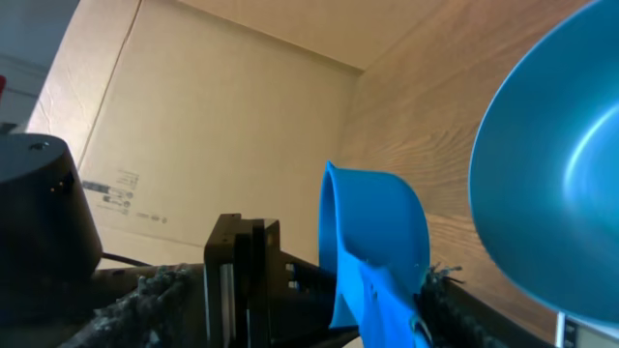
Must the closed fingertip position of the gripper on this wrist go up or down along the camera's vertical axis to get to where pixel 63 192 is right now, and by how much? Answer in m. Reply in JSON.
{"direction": "up", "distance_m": 0.027}

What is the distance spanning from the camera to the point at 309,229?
862 mm

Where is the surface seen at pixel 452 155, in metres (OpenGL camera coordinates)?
(0.197, 0.023, -0.425)

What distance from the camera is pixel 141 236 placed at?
76.2 centimetres

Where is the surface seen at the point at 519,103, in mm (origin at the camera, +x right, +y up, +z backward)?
(153, 49, -223)

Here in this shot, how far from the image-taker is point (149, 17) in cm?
76.9

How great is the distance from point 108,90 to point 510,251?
2.795 ft

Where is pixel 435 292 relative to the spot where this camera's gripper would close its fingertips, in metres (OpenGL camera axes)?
(0.035, 0.002, 0.010)

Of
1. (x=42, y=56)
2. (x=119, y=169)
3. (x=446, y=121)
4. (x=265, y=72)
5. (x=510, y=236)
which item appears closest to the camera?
(x=510, y=236)

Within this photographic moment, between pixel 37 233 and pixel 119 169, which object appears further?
pixel 119 169

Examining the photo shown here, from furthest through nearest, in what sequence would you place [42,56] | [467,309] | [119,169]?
1. [42,56]
2. [119,169]
3. [467,309]

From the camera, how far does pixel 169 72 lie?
78.1 cm

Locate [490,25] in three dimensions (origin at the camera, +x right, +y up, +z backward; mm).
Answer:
(244, 195, -413)

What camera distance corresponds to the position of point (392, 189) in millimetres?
149

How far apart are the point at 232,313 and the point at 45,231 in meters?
0.08

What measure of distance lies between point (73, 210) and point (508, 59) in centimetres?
43.6

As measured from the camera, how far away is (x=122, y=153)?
29.59 inches

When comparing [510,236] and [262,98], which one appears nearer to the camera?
[510,236]

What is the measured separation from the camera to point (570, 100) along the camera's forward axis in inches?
8.38

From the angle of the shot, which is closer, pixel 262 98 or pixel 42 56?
pixel 262 98

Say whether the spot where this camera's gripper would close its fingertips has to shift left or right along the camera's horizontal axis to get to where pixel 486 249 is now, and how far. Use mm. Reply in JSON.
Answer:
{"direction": "right", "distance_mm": 116}

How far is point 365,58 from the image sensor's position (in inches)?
32.47

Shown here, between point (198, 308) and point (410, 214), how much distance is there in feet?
0.34

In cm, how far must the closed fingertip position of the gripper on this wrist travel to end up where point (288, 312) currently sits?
5.7

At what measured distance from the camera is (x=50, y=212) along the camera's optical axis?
0.382ft

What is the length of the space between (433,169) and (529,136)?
231mm

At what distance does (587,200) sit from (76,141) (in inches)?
35.34
